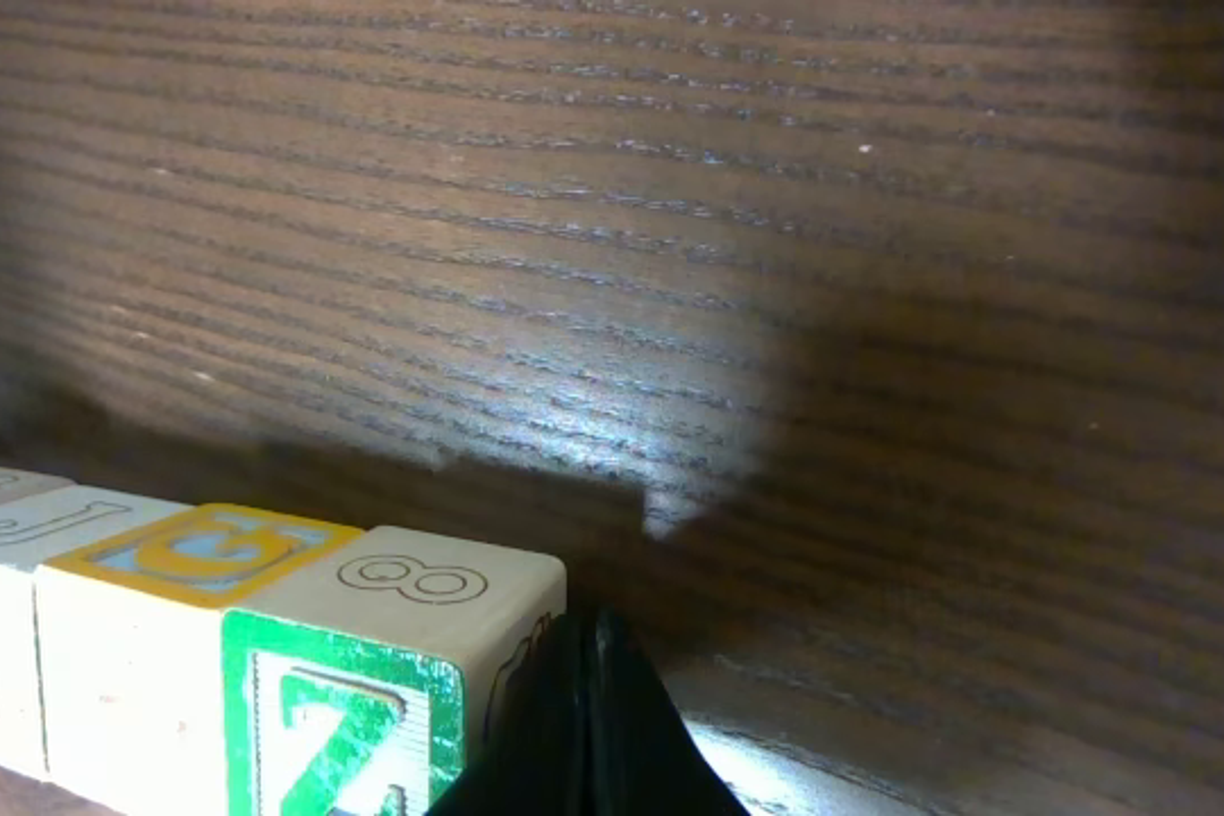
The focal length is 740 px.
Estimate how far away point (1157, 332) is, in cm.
7.3
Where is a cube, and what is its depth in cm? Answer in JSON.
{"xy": [379, 644], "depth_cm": 7.7}
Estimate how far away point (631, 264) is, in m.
0.090
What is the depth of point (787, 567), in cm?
8.8
